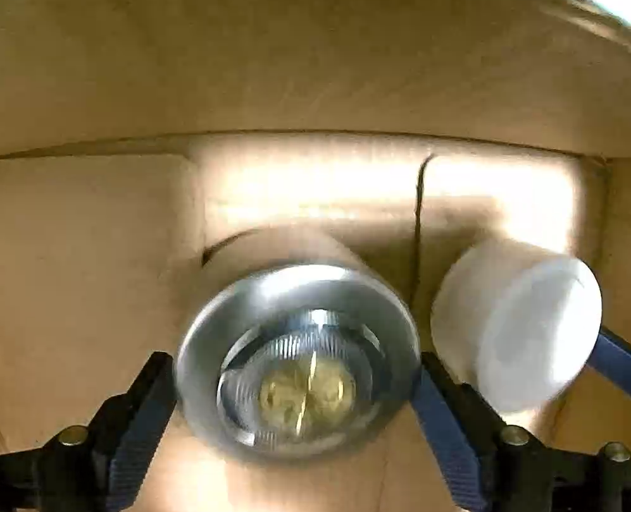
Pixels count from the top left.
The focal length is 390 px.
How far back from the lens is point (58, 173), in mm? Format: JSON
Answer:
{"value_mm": 122}
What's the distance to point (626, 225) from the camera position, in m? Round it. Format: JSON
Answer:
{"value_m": 0.15}
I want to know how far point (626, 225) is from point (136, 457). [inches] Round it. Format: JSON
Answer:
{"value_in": 9}
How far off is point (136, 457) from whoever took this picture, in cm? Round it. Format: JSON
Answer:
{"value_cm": 7}
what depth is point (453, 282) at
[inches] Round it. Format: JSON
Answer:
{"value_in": 6}
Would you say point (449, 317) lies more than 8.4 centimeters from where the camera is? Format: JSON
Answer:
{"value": true}
